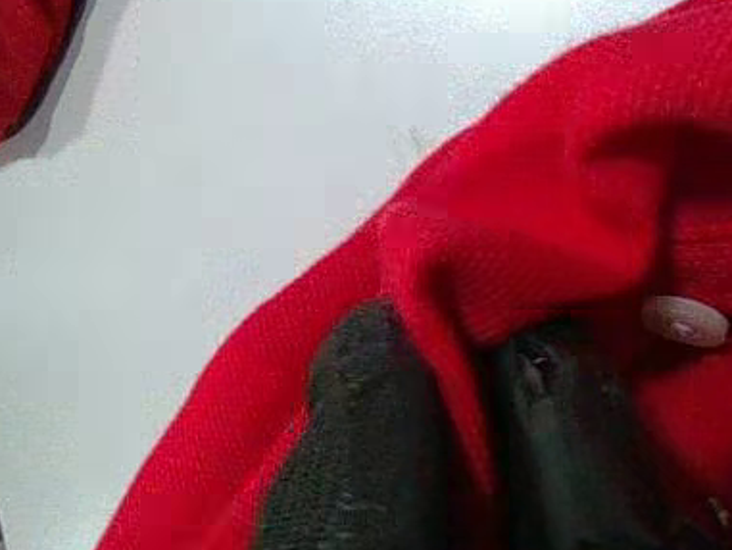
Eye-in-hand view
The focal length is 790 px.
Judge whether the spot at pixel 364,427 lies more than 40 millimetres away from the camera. yes
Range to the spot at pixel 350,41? Somewhere near 21.0 centimetres.
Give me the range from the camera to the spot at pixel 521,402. About 7.1 centimetres from the camera.
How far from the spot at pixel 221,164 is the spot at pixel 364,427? ~21.4 centimetres
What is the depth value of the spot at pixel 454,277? Estimated at 7.7 centimetres.
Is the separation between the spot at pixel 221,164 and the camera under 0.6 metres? yes
